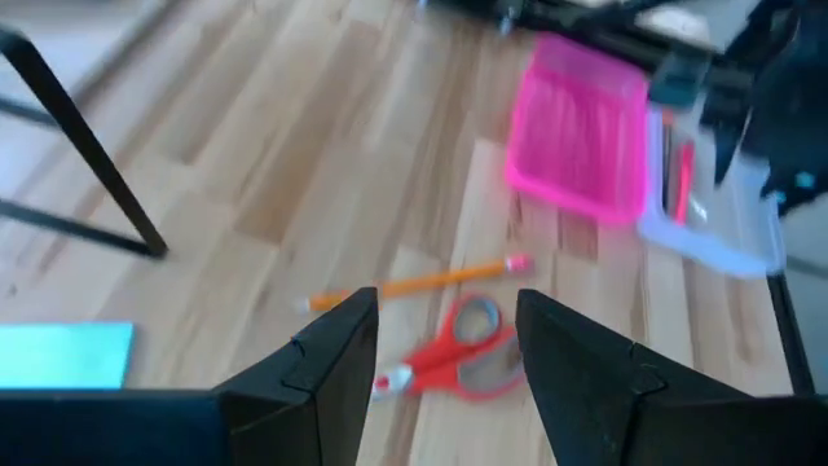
Suppose the image is mirrored top-to-bottom; is the orange pencil near column 519, row 263 then positioned lower in it than the light-blue notepad near column 56, row 355? Yes.
Sweeping the gripper from the image's left edge toward its right edge, which object does it meet first, the light-blue notepad near column 56, row 355 or the scissors near column 467, row 364? The light-blue notepad.
If grasping right here misses the light-blue notepad near column 56, row 355, should the retry be further to the left or right in the camera view? Left.
